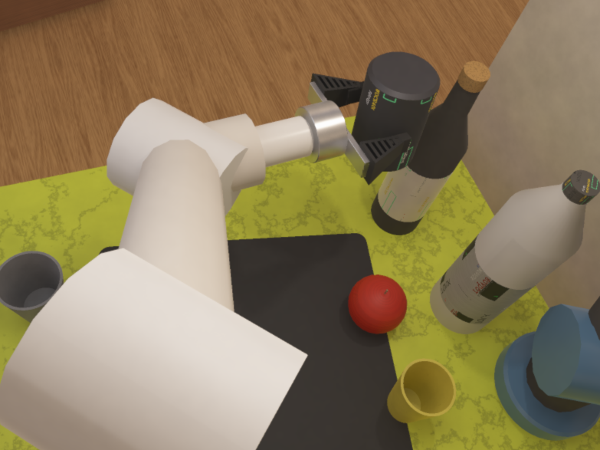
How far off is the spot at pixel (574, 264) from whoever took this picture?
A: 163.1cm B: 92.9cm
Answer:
B
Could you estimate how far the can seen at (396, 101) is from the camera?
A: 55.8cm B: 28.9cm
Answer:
A
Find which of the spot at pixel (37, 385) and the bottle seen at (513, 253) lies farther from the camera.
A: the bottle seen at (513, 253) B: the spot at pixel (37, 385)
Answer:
A
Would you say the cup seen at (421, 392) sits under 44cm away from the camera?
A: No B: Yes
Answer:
A
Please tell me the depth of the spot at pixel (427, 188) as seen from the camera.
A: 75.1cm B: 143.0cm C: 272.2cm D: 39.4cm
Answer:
A
